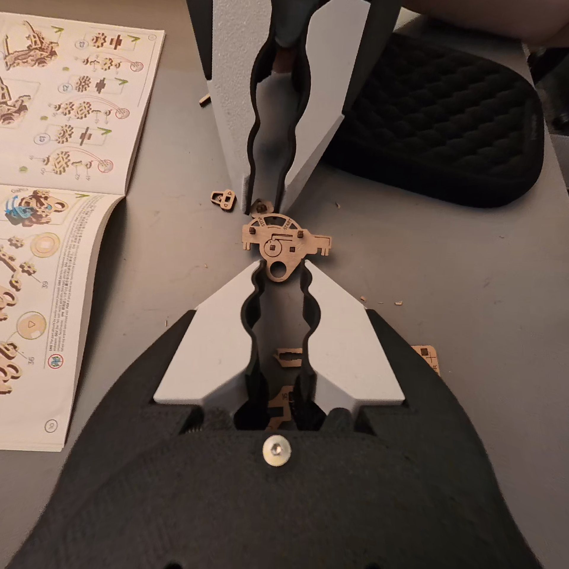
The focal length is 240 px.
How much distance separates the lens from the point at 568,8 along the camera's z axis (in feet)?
0.646

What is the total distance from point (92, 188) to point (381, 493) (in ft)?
0.697

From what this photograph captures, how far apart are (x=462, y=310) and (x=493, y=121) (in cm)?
14.1

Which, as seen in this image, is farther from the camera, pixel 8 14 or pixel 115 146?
pixel 8 14

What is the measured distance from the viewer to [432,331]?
15.4 centimetres

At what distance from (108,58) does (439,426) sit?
30.3 centimetres

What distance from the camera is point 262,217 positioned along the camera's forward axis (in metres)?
0.148

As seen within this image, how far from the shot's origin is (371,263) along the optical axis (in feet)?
0.531

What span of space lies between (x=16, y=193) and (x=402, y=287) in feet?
0.827

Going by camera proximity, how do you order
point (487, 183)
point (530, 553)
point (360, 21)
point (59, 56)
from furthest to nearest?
1. point (59, 56)
2. point (487, 183)
3. point (360, 21)
4. point (530, 553)

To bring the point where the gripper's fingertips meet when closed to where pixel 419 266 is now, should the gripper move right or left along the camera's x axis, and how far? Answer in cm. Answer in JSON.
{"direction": "right", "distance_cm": 9.3}

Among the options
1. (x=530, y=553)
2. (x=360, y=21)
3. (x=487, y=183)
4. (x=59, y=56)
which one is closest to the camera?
(x=530, y=553)

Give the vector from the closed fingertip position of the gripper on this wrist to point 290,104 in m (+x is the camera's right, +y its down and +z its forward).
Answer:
(0.005, -0.128, 0.036)

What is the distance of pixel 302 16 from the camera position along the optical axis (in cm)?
12.3

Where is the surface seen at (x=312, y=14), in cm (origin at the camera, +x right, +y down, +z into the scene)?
(1.2, -11.8, 10.4)

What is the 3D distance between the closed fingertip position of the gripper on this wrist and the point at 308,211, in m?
0.044

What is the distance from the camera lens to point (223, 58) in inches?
4.26

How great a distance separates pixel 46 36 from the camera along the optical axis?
18.8cm

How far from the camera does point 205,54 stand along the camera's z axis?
4.22 inches

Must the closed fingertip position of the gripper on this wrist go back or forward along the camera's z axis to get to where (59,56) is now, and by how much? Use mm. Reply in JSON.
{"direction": "forward", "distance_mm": 31}

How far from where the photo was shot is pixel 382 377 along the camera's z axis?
0.225ft

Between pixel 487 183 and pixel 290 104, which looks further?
pixel 290 104

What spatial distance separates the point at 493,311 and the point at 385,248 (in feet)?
0.271

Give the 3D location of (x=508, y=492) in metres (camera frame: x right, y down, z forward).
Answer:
(0.125, 0.117, 0.134)

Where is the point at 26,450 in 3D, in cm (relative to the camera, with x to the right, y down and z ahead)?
(-13.3, 8.5, 12.3)

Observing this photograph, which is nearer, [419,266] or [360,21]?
[360,21]

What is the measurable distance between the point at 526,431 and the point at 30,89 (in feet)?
1.323
